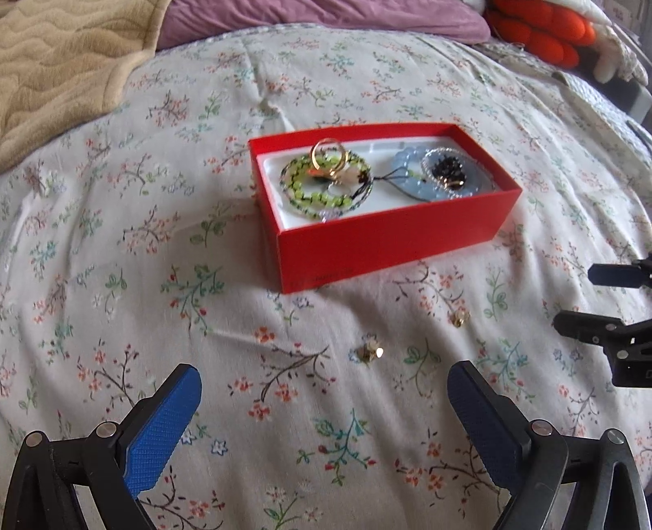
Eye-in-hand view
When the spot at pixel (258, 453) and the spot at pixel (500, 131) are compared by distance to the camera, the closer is the spot at pixel (258, 453).
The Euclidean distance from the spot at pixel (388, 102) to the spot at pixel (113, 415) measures sixteen inches.
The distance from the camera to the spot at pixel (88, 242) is eight inches.
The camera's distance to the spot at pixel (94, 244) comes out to eight inches.
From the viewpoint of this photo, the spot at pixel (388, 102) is thirteen inches away.
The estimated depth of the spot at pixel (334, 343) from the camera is seven inches.
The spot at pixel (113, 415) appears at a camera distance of five inches.
